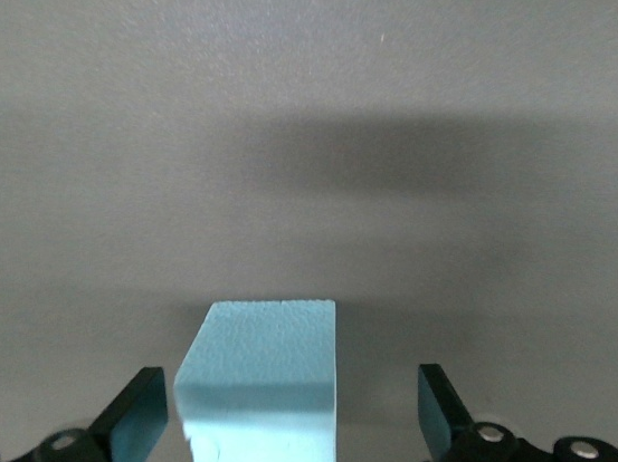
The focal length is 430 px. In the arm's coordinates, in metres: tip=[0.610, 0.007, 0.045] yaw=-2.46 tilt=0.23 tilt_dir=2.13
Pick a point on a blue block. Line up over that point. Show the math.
Blue block: at (258, 387)
Spot straight below the gripper: (293, 393)
Offset right in the picture ~ -0.009 m
Offset up in the picture ~ 0.015 m
Picture right, in the arm's axes = (cos(yaw), sin(yaw)) = (cos(-2.46), sin(-2.46)) = (-0.777, -0.630)
Picture up, in the arm's axes = (-sin(yaw), cos(yaw)) = (0.630, -0.777)
Move = offset right * picture right + offset up * picture up = -0.009 * (-0.777, -0.630) + 0.015 * (0.630, -0.777) = (0.016, -0.006) m
Target = tip + move = (0.610, 0.007) + (0.016, -0.006) = (0.626, 0.001) m
Length of the move = sqrt(0.016**2 + (-0.006)**2) = 0.017 m
Lined up already (within 0.02 m)? 0.017 < 0.02, so yes
